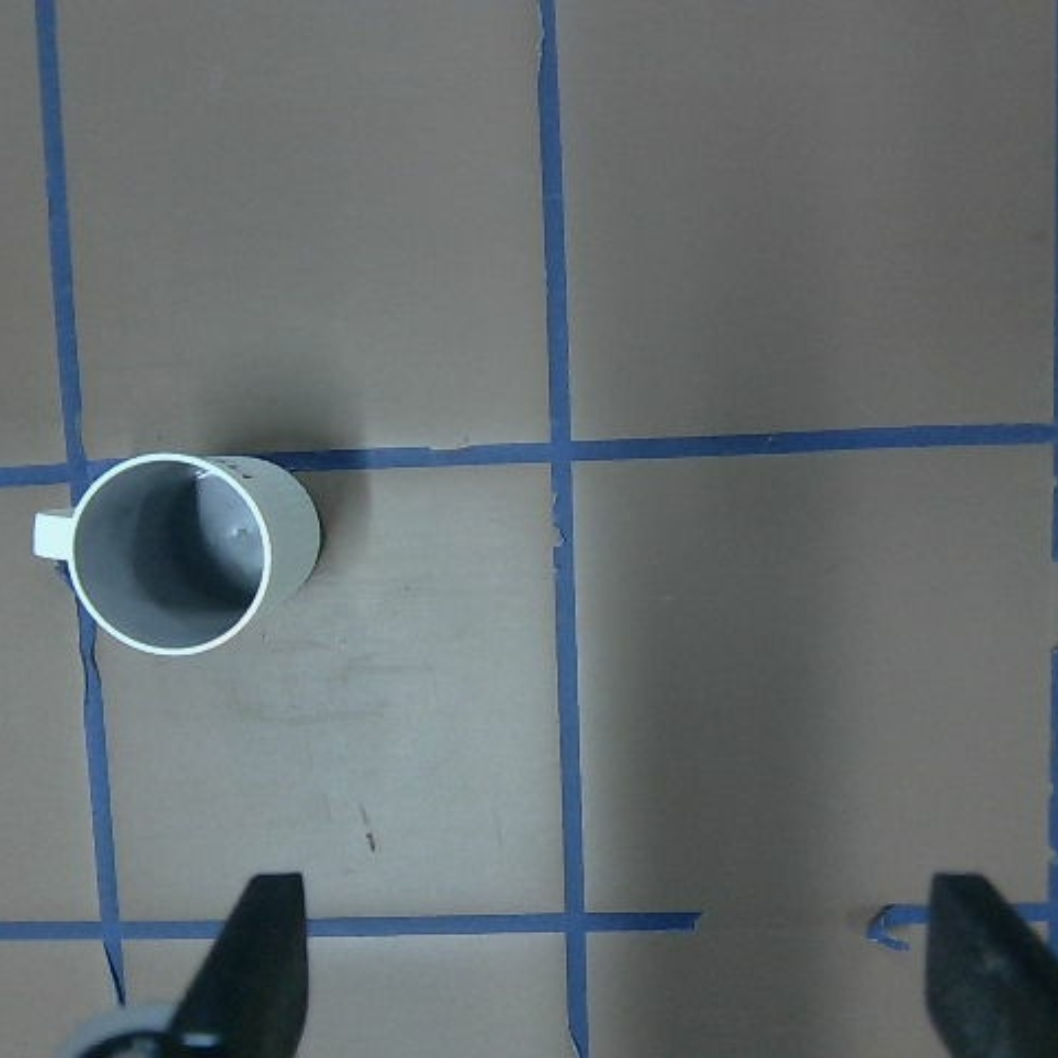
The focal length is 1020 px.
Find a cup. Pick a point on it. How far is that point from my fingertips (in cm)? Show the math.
Where the fingertips would meet: pixel (609, 898), depth ≈ 16.0 cm
Cup: pixel (179, 545), depth ≈ 50.8 cm
Forward = object depth − fingertip depth = 50.8 − 16.0 = 34.8 cm
Right of the fingertips ≈ -18.8 cm
Down from the fingertips ≈ -4.9 cm
Total distance = √(forward² + right² + down²) = √(34.8² + (-18.8)² + (-4.9)²) = 39.9 cm
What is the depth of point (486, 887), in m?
0.518
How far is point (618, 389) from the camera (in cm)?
49.3
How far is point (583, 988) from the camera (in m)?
0.520
